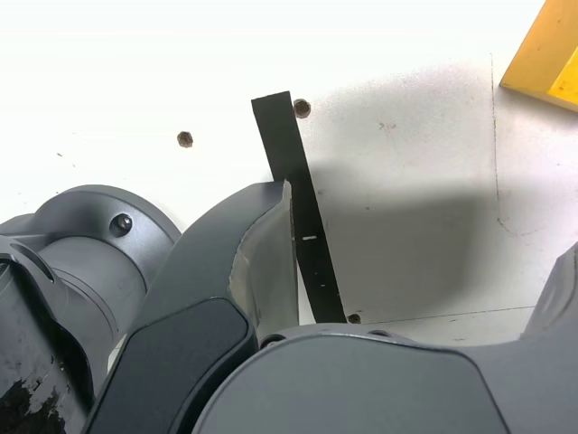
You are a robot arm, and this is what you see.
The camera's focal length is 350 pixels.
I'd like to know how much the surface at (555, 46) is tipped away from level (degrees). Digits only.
89

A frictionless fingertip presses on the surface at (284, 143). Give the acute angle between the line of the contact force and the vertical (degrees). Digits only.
0

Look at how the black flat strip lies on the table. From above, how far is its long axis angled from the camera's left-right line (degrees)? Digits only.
75

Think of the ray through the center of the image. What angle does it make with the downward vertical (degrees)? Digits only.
27

